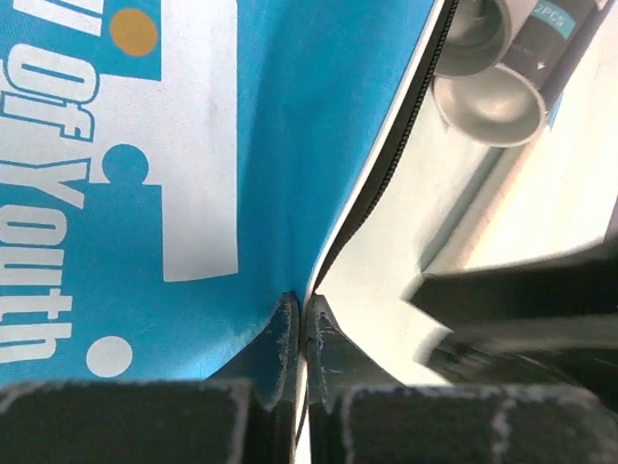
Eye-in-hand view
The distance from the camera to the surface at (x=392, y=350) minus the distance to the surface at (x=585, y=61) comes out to -0.11 m.
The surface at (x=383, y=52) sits 0.13 m from the camera.
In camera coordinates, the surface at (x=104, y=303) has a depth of 0.14 m.
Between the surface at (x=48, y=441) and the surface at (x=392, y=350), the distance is 0.31 m.
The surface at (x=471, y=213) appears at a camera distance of 0.33 m.
